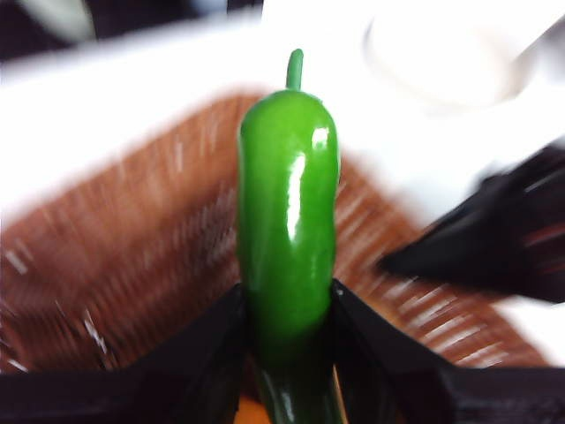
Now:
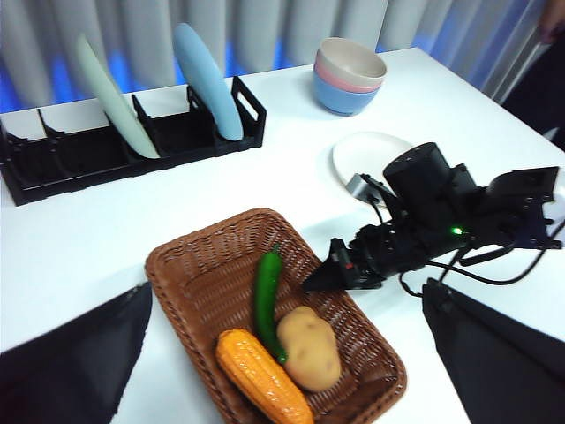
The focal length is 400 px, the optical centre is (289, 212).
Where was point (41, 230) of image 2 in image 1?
out of view
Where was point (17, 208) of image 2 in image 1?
out of view
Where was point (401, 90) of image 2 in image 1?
out of view
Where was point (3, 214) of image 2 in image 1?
out of view
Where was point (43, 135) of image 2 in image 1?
out of view
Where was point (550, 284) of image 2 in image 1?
out of view
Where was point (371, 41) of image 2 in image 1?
out of view
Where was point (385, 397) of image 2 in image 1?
out of view
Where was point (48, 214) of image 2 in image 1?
out of view
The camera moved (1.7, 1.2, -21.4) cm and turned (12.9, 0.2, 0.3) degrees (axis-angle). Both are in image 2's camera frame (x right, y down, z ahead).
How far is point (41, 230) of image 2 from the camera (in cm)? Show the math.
In image 1: out of view, so can't triangulate
Depth by eye ≈ 56.1 cm
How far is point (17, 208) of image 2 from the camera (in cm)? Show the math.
In image 1: out of view, so can't triangulate
Depth by eye ≈ 57.7 cm
